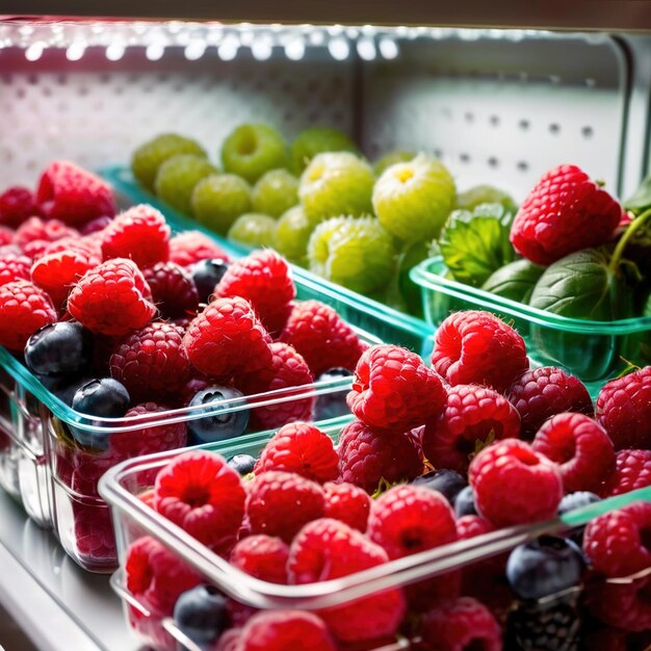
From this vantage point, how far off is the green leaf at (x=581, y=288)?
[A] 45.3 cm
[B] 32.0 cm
[A] 45.3 cm
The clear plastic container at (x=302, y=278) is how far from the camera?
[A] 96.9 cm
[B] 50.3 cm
[B] 50.3 cm
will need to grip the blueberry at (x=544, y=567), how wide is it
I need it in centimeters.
1.7 cm.
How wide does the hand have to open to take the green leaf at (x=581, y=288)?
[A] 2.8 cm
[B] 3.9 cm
[A] 2.8 cm
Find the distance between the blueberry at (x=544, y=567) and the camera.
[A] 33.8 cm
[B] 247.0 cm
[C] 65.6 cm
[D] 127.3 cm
[A] 33.8 cm
